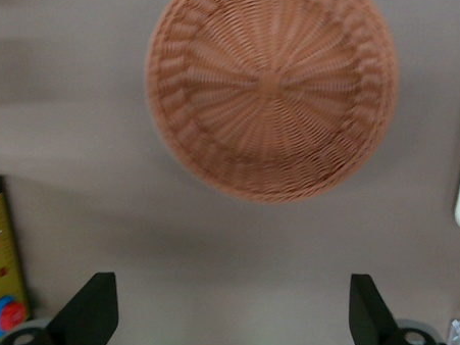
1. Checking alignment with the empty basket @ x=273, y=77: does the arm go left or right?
Should be right.
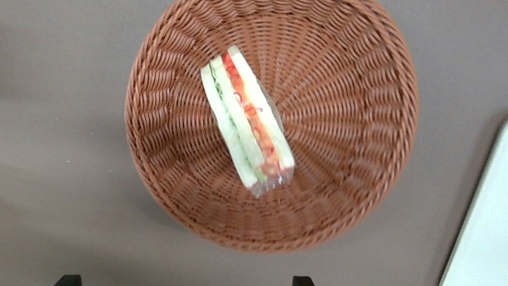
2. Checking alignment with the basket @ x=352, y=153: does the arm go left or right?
Should be right.
